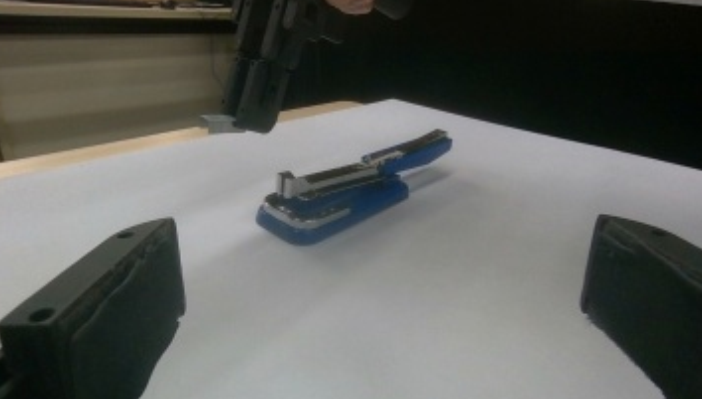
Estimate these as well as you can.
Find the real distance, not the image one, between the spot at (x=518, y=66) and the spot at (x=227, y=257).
Roughly 743 mm.

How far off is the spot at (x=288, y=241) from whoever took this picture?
It's roughly 295 mm from the lens.

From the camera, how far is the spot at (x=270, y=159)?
Estimated at 429 mm.

